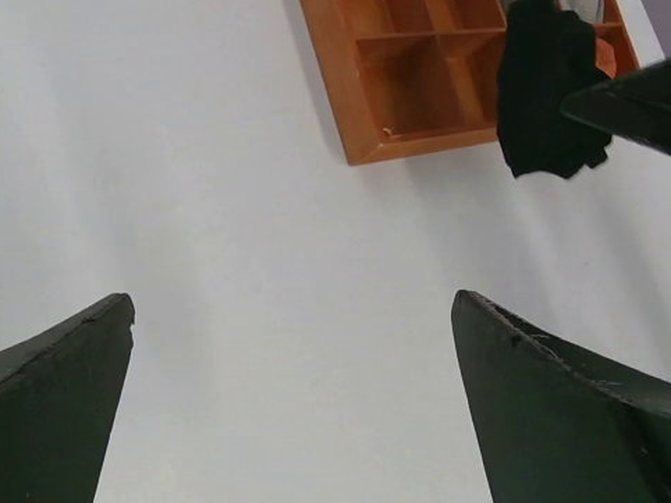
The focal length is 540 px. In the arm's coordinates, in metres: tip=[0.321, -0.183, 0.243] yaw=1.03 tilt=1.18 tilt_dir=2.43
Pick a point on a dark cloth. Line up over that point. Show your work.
Dark cloth: pixel (549, 43)
Spot straight below the gripper: (161, 346)
Error right in the image ≈ 0.208 m
Error up in the image ≈ 0.184 m
Image right, in the arm's axes = (cos(yaw), sin(yaw)) = (cos(1.03), sin(1.03)) = (0.515, 0.857)
Image up, in the arm's axes = (-sin(yaw), cos(yaw)) = (-0.857, 0.515)
Move = error right × image right + error up × image up = 0.208 × (0.515, 0.857) + 0.184 × (-0.857, 0.515) = (-0.051, 0.273) m
Target = tip + move = (0.321, -0.183) + (-0.051, 0.273) = (0.270, 0.090) m
Distance to move = √((-0.051)² + 0.273²) = 0.278 m
Lined up before the move (within 0.02 m)? 0.278 ≥ 0.02, so no
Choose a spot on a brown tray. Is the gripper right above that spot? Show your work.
Brown tray: pixel (403, 11)
Spot straight below the gripper: (161, 346)
Error right in the image ≈ 0.186 m
Error up in the image ≈ 0.292 m
Image right, in the arm's axes = (cos(yaw), sin(yaw)) = (cos(1.03), sin(1.03)) = (0.515, 0.857)
Image up, in the arm's axes = (-sin(yaw), cos(yaw)) = (-0.857, 0.515)
Move = error right × image right + error up × image up = 0.186 × (0.515, 0.857) + 0.292 × (-0.857, 0.515) = (-0.154, 0.310) m
Target = tip + move = (0.321, -0.183) + (-0.154, 0.310) = (0.167, 0.127) m
Distance to move = √((-0.154)² + 0.310²) = 0.346 m
Lined up (within 0.02 m)? 0.346 ≥ 0.02, so no
